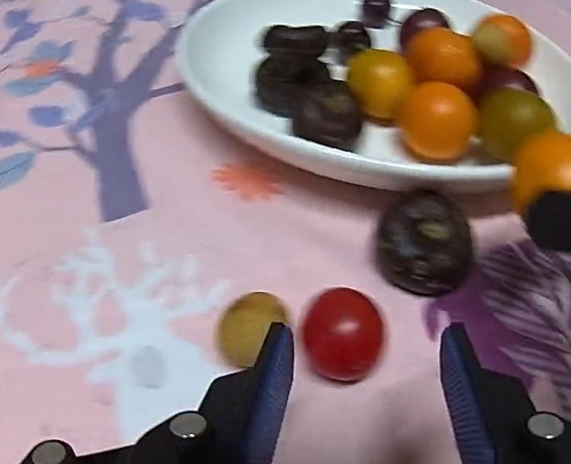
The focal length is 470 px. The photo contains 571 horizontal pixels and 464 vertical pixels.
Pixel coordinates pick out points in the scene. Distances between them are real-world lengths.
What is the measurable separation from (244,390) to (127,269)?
109 millimetres

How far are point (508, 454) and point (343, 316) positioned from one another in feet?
0.286

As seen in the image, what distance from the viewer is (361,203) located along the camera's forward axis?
211 mm

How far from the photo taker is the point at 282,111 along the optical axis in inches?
9.52

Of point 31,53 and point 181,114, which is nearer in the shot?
point 181,114

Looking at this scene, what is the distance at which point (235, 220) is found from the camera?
204 mm

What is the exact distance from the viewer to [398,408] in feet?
0.492

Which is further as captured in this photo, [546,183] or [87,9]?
[87,9]

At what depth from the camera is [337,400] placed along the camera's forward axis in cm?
15.3

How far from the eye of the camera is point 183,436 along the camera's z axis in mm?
78

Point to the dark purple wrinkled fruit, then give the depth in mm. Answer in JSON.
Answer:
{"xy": [424, 250], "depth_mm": 174}

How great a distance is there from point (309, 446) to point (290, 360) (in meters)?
0.044

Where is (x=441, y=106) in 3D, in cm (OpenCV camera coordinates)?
(7.1, -5.8, 20.4)

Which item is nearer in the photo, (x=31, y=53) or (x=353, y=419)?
(x=353, y=419)

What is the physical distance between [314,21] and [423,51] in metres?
0.130

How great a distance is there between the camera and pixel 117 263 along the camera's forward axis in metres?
0.189

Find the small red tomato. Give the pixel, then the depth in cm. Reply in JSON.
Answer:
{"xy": [341, 335], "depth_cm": 14.6}

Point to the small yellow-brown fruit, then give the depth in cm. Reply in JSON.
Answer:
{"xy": [250, 325], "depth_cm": 15.2}

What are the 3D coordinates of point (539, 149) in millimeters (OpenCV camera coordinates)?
(79, -26, 132)

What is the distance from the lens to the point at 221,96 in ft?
0.807
